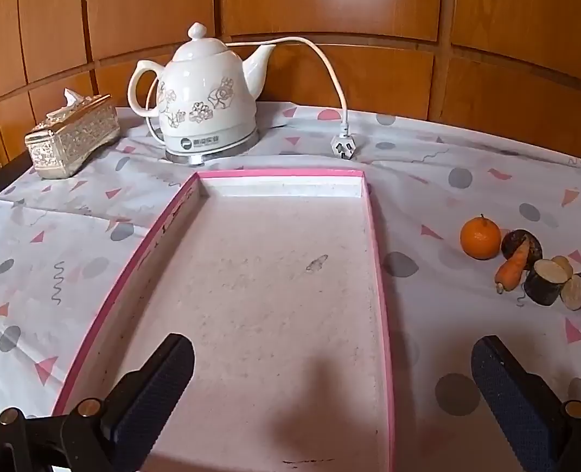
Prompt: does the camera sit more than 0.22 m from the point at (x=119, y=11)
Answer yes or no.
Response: yes

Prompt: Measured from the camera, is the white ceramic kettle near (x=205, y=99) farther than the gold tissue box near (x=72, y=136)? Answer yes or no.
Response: no

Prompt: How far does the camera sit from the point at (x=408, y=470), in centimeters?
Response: I'd estimate 13.6 cm.

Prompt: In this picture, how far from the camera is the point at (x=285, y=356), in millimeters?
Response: It's about 200 mm away.

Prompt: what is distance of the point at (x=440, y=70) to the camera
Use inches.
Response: Depth: 17.4 in.

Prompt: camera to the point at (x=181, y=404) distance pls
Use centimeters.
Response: Looks like 17.5 cm.

